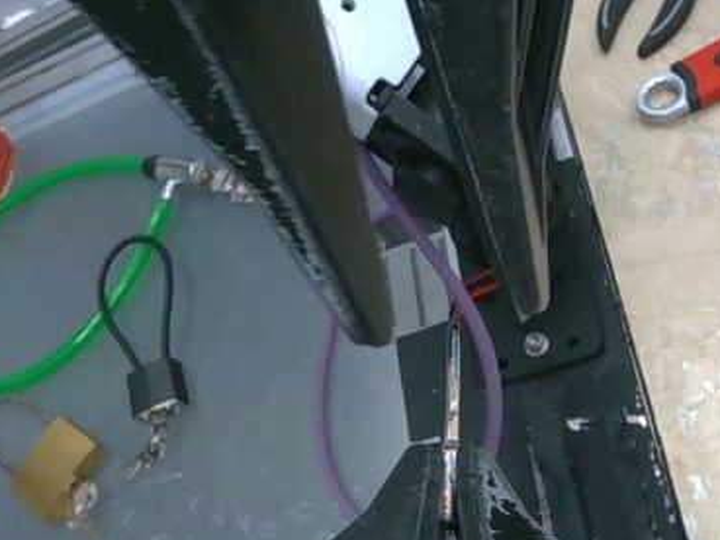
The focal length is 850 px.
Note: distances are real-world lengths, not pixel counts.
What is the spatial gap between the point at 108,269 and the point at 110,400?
0.100 metres

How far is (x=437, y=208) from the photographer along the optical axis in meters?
0.415

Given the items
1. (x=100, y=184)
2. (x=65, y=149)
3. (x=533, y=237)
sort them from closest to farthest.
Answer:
(x=533, y=237)
(x=100, y=184)
(x=65, y=149)

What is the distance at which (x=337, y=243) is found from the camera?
0.146 meters

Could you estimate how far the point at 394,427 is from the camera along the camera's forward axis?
18.56 inches

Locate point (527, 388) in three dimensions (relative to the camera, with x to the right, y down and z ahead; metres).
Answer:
(0.090, 0.064, 0.446)

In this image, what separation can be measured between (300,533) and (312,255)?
358 millimetres

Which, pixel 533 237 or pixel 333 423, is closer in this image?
pixel 533 237

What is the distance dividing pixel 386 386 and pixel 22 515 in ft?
0.877

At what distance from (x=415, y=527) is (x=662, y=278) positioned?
379mm

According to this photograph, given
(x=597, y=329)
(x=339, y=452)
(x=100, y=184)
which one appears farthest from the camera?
(x=100, y=184)

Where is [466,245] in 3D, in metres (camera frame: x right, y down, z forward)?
(0.060, -0.013, 0.470)

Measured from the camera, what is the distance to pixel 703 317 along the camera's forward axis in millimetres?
421

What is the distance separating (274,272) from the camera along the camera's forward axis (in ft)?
1.852

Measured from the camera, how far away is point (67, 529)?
0.550m

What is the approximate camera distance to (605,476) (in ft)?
1.328

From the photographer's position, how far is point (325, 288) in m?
0.149

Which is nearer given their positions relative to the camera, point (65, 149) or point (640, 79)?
point (640, 79)

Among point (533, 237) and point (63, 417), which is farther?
point (63, 417)

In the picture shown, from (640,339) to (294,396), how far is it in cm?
20.6

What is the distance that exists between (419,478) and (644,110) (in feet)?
1.364

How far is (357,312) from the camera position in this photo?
0.496ft

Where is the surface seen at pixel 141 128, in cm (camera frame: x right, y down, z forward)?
(-16.8, -11.0, 69.7)
